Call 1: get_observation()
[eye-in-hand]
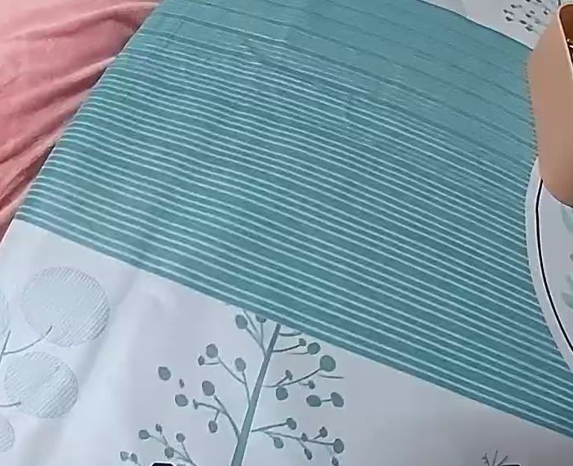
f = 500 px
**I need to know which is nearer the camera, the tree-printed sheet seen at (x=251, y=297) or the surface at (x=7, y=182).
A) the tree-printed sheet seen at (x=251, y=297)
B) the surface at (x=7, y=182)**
A) the tree-printed sheet seen at (x=251, y=297)

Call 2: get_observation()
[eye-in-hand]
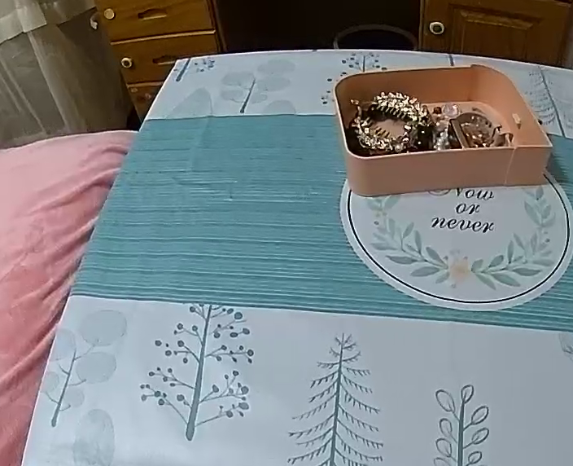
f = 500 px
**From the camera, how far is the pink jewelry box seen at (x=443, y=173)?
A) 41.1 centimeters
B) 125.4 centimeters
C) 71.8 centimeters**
A) 41.1 centimeters

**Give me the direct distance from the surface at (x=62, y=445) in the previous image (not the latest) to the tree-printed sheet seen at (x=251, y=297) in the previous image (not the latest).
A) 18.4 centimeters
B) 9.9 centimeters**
B) 9.9 centimeters

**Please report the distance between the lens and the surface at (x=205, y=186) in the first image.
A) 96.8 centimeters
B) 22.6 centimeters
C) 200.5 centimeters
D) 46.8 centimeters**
B) 22.6 centimeters

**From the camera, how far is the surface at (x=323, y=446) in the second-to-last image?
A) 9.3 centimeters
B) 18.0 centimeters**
B) 18.0 centimeters

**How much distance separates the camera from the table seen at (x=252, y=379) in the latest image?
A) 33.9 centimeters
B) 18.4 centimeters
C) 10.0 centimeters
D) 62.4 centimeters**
A) 33.9 centimeters

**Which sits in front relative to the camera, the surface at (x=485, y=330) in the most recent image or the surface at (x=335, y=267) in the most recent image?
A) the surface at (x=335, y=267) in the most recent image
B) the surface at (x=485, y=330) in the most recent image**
B) the surface at (x=485, y=330) in the most recent image

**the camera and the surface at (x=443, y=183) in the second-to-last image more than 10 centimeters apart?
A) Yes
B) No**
A) Yes

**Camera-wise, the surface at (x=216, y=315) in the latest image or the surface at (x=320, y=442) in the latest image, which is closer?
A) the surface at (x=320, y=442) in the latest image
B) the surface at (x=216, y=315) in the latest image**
A) the surface at (x=320, y=442) in the latest image

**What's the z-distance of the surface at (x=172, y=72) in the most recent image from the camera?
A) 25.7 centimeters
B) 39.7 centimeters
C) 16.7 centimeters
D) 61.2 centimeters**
D) 61.2 centimeters

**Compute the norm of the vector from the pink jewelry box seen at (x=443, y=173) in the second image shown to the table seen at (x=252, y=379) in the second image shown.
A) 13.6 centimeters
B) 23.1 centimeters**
B) 23.1 centimeters

